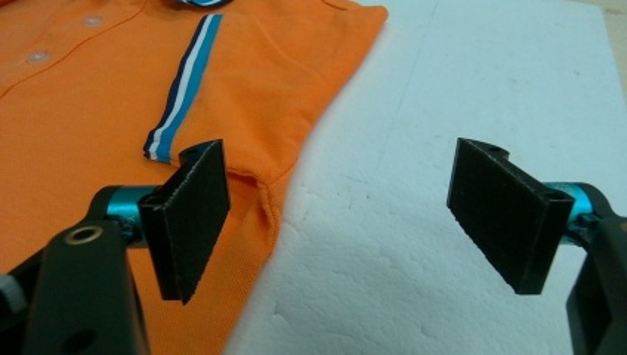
> What distance is the surface at (411, 269) from the camera at, in centimetres?
~12.9 cm
> What distance is the surface at (343, 99) from the camera at, in centimetres?
~19.2 cm
> distance from the orange fabric near (89, 95) to the mat near (444, 89), in centimetres?
~21.8 cm
> Is the orange fabric near (89, 95) more in the foreground than the surface at (386, 206)?
nope
